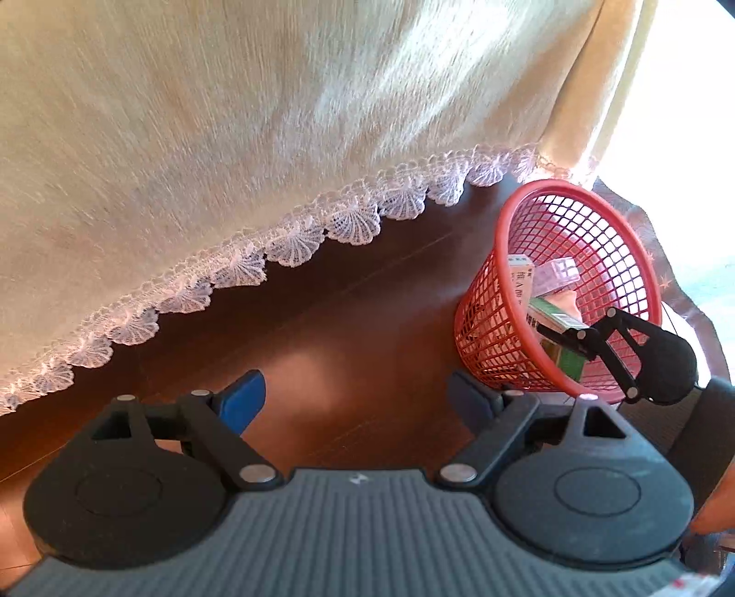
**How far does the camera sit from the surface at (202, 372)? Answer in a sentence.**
I'd say 31.4 centimeters.

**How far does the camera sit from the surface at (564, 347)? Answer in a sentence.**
I'd say 26.7 centimeters.

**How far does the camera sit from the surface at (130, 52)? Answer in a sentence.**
I'd say 8.4 centimeters.

